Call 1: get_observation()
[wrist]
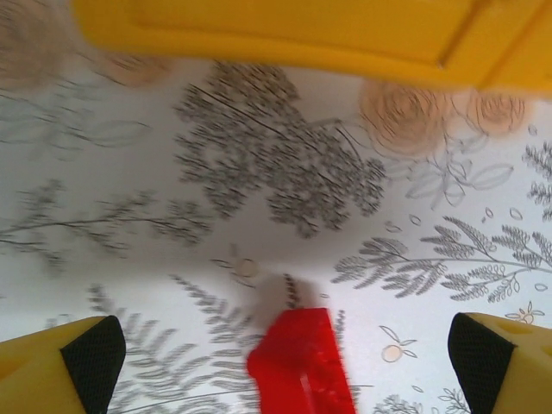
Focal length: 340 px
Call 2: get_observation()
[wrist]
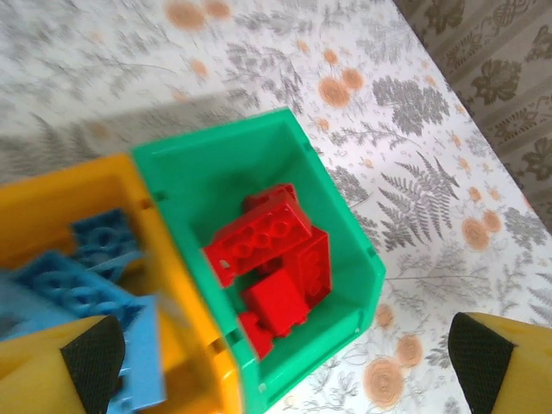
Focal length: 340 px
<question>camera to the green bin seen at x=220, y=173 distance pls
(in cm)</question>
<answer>27.1 cm</answer>
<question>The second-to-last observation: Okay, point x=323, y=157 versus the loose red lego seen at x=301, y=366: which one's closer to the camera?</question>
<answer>the loose red lego seen at x=301, y=366</answer>
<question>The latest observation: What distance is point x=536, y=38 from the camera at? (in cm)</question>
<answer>44.6 cm</answer>
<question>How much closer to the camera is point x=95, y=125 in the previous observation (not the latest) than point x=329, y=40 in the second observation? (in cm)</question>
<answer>30.4 cm</answer>
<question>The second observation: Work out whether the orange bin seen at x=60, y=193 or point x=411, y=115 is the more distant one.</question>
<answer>point x=411, y=115</answer>
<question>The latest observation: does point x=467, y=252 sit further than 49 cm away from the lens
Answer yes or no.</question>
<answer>no</answer>
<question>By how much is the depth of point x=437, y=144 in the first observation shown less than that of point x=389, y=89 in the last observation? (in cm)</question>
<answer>29.6 cm</answer>
